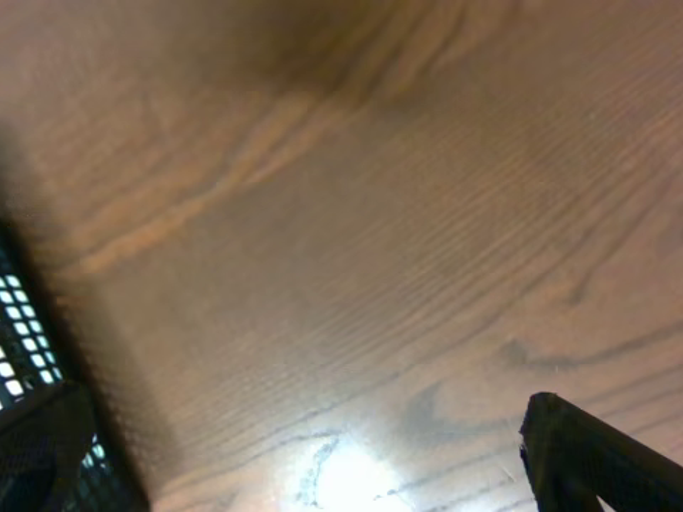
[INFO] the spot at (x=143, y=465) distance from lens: 0.32 meters
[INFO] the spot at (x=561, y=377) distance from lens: 0.31 meters
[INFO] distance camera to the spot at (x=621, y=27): 0.31 meters
